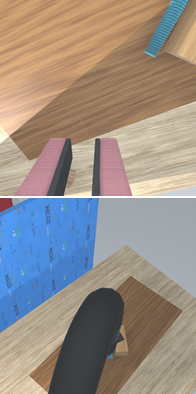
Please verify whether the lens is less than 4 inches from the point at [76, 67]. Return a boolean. False
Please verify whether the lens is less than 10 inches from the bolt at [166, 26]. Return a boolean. True
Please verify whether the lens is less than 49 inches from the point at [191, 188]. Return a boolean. False
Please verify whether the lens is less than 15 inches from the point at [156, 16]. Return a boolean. True
